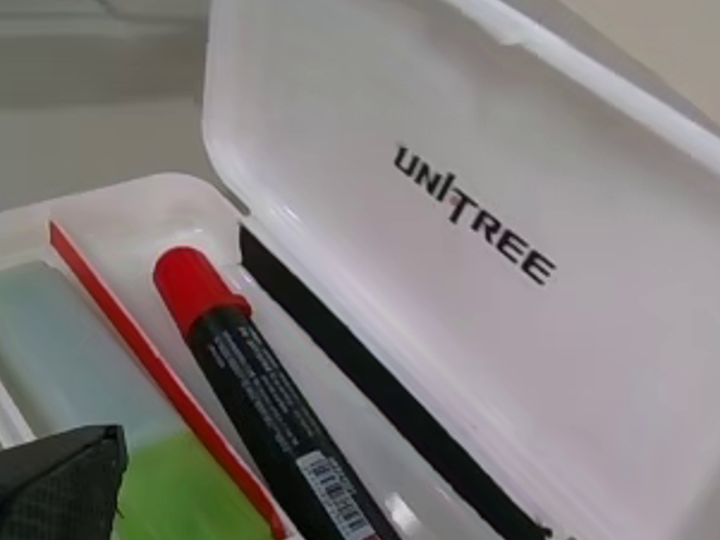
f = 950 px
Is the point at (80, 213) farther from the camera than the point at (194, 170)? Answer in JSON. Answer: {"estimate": false}
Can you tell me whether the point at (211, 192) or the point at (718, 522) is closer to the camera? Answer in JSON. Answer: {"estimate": "point at (718, 522)"}
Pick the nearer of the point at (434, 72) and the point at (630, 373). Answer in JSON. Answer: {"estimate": "point at (630, 373)"}
